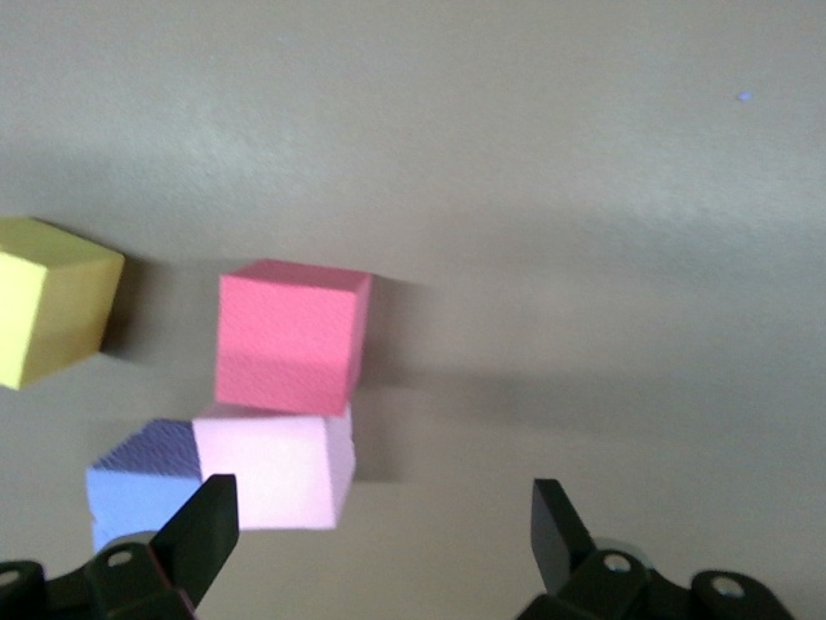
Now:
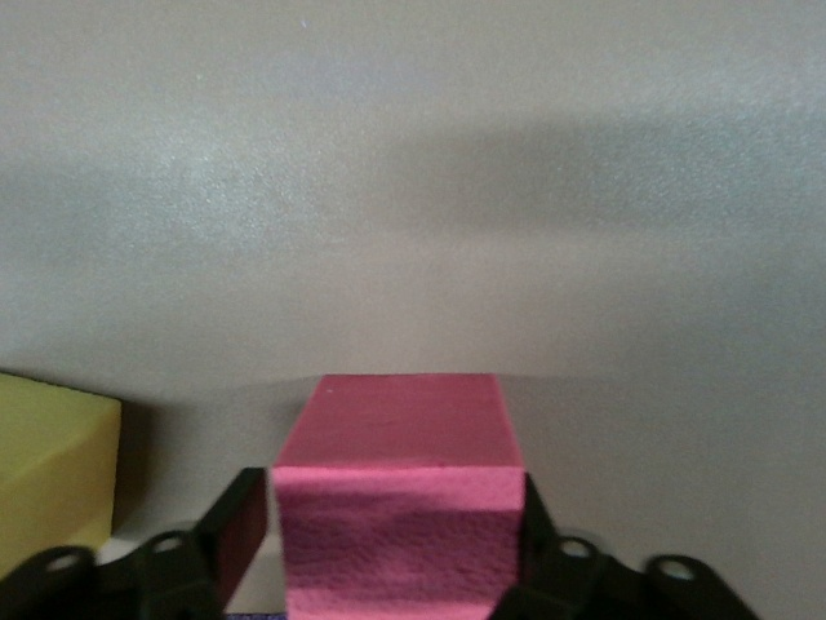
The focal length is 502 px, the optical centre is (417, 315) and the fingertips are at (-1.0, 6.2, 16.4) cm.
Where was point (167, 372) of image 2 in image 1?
[159, 241]
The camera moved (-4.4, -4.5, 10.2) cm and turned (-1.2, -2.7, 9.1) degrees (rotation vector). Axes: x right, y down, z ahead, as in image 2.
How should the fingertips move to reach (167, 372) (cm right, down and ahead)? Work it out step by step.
In image 1: (159, 241)
Lens distortion: small
With the camera's turn undone = (159, 241) rotated by (1.2, 2.7, -9.1) degrees = (179, 271)
Parallax in y = 271 - 372 = -101 px
Pixels from centre = 271 - 315 = -44 px
Depth = (focal length × move down - pixels from centre × move ahead) / parallax = (502 × (-4.5) - (-44) × 10.2) / (-101) = (-2259 - (-448.8)) / (-101) = -1810.2 / (-101) = 17.9 cm
Right of the camera = (x - centre x) × depth / focal length = (167 - 417) × 17.9 / 502 = -8.9 cm
Down from the camera = (y - centre y) × depth / focal length = (372 - 315) × 17.9 / 502 = 2.0 cm
From the fingertips = (right, down, depth) - fingertips = (-8.9, 2.0, 17.9) - (-1.0, 6.2, 16.4) = (-7.9, -4.2, 1.5) cm
Between the fingers? no
